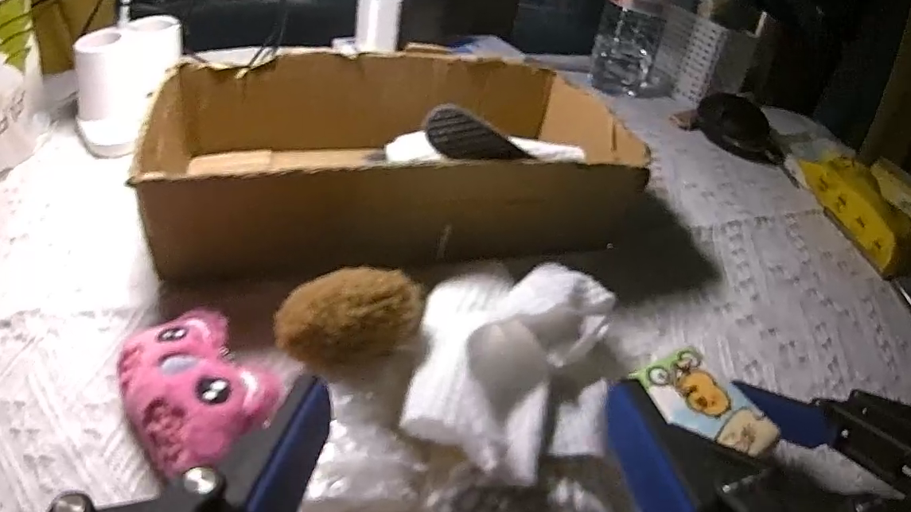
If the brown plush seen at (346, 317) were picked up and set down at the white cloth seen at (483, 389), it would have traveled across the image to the right.
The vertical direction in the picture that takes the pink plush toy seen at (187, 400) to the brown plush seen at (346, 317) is up.
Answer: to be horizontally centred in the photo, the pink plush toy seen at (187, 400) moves right.
